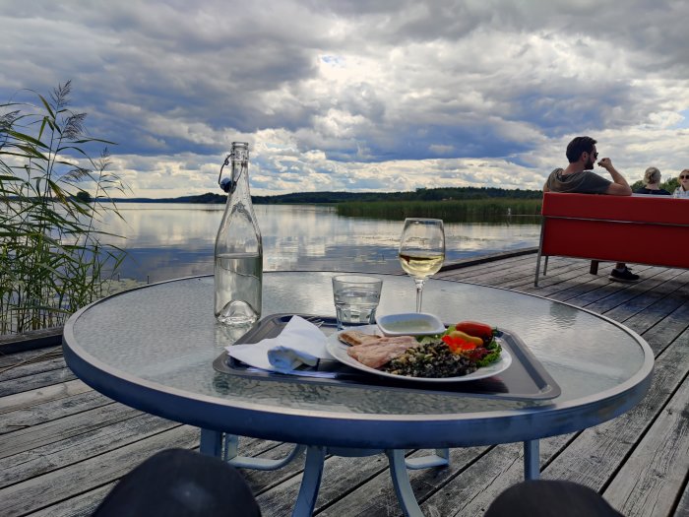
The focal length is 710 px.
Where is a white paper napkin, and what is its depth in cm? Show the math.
Location: (284, 348)
Edge pixels: (229, 355), (326, 340)
Size in pixels = √((326 - 229)² + (355 - 340)²) = 98 px
Physical size ≈ 13.4 cm
Depth = focal length · physical size / size in pixels = 710 · 13.4 / 98 = 97.1 cm
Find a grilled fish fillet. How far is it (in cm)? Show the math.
Location: (376, 348)
Edge pixels: (340, 338), (417, 345)
Size in pixels = √((417 - 340)² + (345 - 338)²) = 77 px
Physical size ≈ 10.6 cm
Depth = focal length · physical size / size in pixels = 710 · 10.6 / 77 = 97.7 cm
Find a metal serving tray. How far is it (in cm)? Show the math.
Location: (340, 373)
Edge pixels: (219, 355), (555, 382)
Size in pixels = √((555 - 219)² + (382 - 355)²) = 337 px
Physical size ≈ 45.0 cm
Depth = focal length · physical size / size in pixels = 710 · 45.0 / 337 = 94.8 cm
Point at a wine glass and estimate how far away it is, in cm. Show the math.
Location: (421, 250)
Edge pixels: (416, 311), (424, 219)
Size in pixels = √((424 - 416)² + (311 - 219)²) = 92 px
Physical size ≈ 16.6 cm
Depth = focal length · physical size / size in pixels = 710 · 16.6 / 92 = 128.1 cm
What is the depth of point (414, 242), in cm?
127.2
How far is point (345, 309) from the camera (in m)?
1.236
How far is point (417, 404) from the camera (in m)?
0.879
